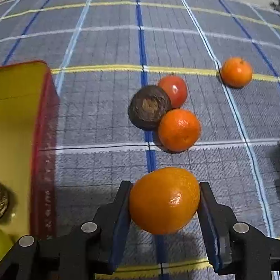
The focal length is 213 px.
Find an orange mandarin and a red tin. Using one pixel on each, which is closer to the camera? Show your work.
Orange mandarin: at (164, 201), depth: about 9.3 cm
Red tin: at (46, 140), depth: about 15.4 cm
Compare the depths: 9.3 < 15.4
Closer: orange mandarin
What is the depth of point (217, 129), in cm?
22.0
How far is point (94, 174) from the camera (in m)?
0.174
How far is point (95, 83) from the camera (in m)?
0.233
